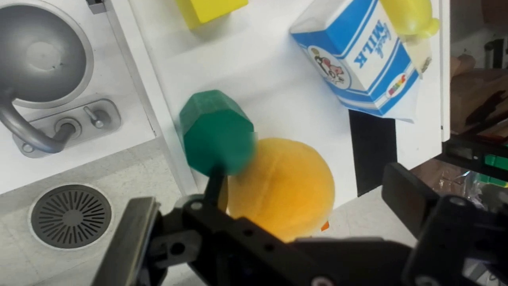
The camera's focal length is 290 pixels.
**Question:** The milk carton near (343, 31) is the destination. Which way should the green block near (216, 124) be pushed: left or right?
A) left
B) right
**Answer:** B)

**Question:** Would you say the green block near (216, 124) is wider than 7.8 cm?
A) No
B) Yes
**Answer:** A)

**Question:** If the milk carton near (343, 31) had to go to where the yellow-orange round plush toy near (281, 192) is, what would the move be in the camera's left/right, up/down and forward/back directions?
A) right: 3.5 cm, up: 9.1 cm, back: 0.2 cm
B) left: 3.5 cm, down: 9.1 cm, back: 0.2 cm
C) right: 3.5 cm, down: 9.1 cm, back: 0.2 cm
D) left: 3.5 cm, up: 9.1 cm, back: 0.2 cm
**Answer:** B)

**Question:** When the green block near (216, 124) is moved to the yellow-orange round plush toy near (281, 192), is the motion up or down in the image?
A) down
B) up
**Answer:** A)

